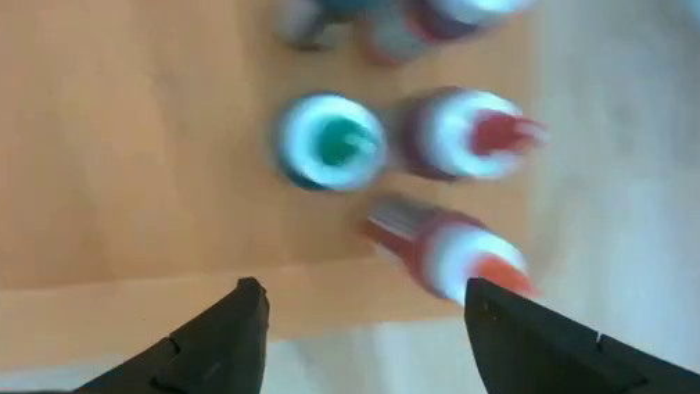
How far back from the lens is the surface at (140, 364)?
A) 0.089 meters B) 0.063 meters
B

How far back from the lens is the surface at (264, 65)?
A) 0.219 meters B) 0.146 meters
A

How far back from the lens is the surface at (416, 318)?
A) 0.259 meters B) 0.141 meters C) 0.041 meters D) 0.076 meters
A

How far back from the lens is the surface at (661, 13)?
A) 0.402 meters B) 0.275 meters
B

